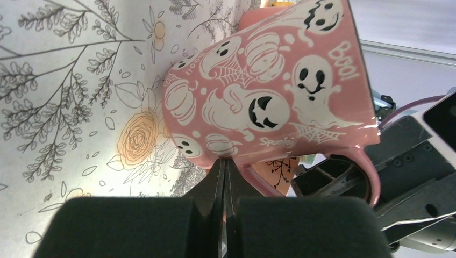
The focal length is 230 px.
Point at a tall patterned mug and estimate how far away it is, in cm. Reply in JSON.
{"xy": [268, 97], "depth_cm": 11.1}
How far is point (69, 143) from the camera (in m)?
0.109
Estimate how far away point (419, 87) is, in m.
0.759
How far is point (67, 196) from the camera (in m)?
0.117
